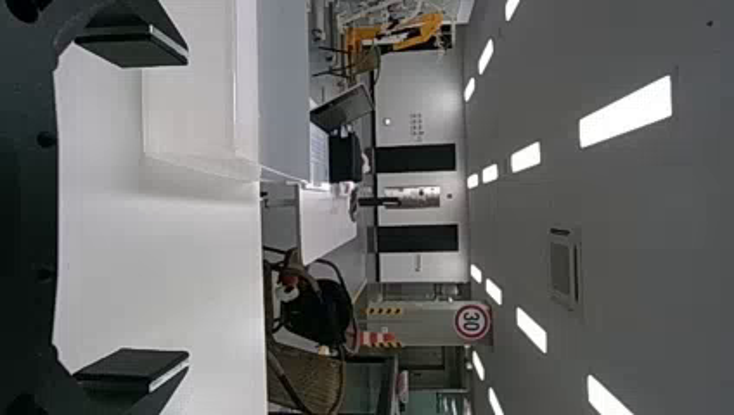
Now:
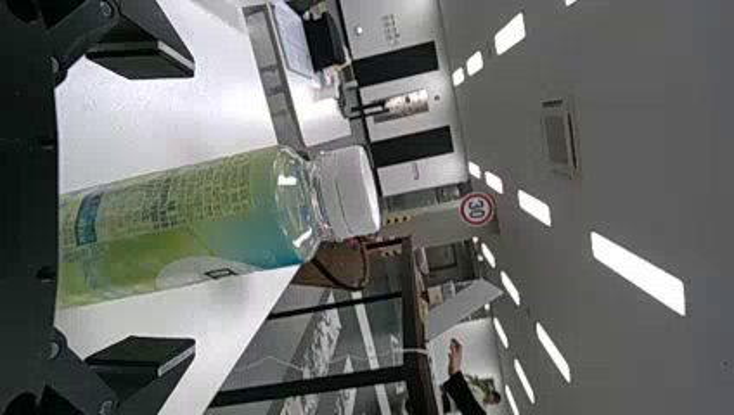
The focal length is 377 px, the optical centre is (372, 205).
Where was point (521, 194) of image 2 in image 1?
[520, 312]
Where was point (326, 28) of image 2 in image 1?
[349, 147]
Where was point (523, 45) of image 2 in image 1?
[537, 171]
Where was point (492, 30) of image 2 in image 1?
[510, 149]
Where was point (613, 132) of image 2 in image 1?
[617, 277]
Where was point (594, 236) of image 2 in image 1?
[591, 380]
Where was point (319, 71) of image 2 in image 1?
[335, 183]
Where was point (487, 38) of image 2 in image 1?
[504, 156]
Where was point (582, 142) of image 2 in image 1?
[586, 278]
